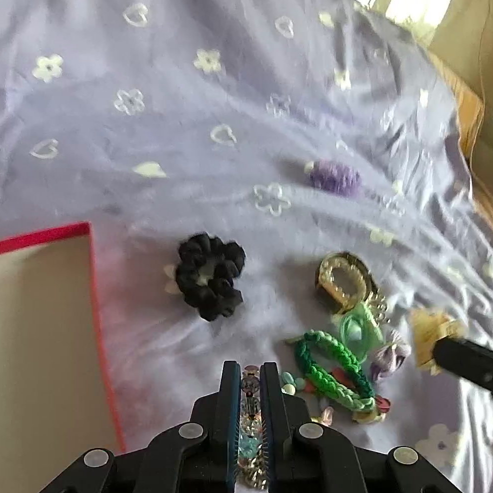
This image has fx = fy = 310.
Q: What width must the gripper clear to close on the black scrunchie?
A: About 0.045 meters across.
Q: Compute the depth of the black scrunchie in camera coordinates.
A: 0.223 meters.
Q: Please tell me the depth of the purple pom flower at [330, 177] as seen from the camera.
A: 0.385 meters or so.
